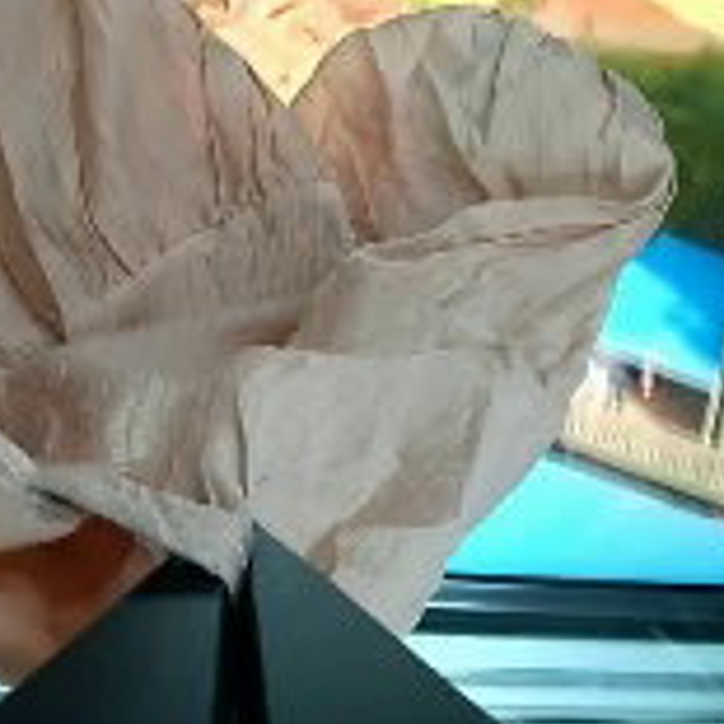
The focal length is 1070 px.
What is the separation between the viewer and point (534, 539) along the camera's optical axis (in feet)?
1.563

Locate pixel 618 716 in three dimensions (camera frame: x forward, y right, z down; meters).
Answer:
(0.495, 0.116, 0.161)

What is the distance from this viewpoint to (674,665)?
0.497 meters

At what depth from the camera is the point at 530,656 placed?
48.4 cm

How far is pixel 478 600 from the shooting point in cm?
47.6

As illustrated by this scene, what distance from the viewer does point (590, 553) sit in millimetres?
482

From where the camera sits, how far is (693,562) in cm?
49.0

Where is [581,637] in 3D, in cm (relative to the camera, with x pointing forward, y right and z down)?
(48.7, 9.7, 12.3)

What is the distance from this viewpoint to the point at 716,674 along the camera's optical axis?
0.501 meters

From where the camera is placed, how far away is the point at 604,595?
48.6cm

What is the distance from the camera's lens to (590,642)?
1.602 feet
